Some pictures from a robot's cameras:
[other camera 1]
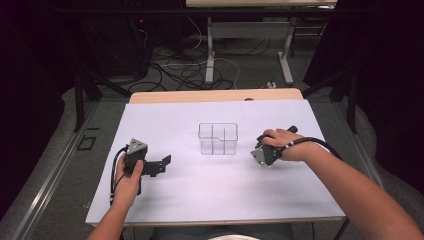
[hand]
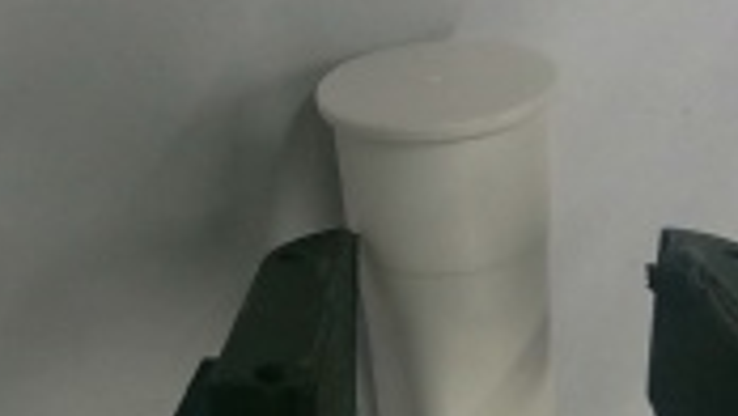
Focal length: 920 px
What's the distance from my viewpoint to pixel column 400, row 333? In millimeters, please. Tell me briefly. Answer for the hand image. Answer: Somewhere near 90 mm.
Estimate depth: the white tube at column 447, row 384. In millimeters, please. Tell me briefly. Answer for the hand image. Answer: About 91 mm.
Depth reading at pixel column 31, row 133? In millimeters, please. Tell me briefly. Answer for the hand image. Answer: I'd say 102 mm.
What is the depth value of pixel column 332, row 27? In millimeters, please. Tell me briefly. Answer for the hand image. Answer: 110 mm, roughly.
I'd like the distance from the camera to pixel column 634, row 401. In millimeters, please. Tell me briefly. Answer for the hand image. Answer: 152 mm.
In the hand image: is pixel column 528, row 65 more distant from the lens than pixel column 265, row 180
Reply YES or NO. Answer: NO.
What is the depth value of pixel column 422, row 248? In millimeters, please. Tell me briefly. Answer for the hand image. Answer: Pixel column 422, row 248 sits about 83 mm away.
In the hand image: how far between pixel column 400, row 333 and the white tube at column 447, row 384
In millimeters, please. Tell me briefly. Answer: About 7 mm.
